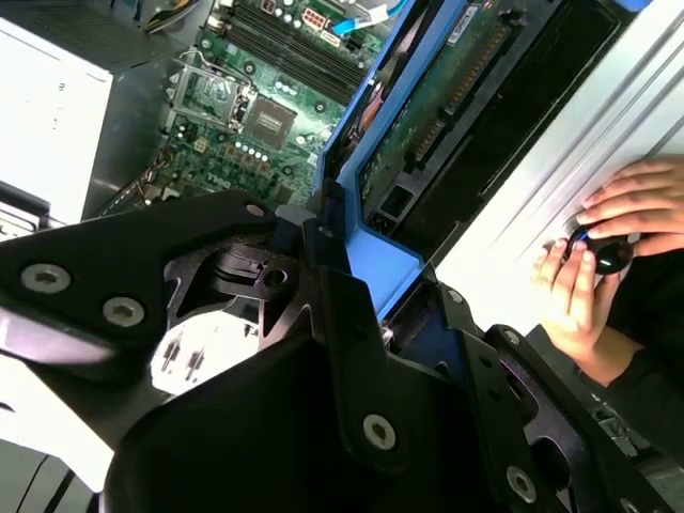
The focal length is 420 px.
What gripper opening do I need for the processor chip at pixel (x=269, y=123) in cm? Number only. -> 4.1
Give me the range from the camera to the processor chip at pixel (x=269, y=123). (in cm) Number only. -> 42.0
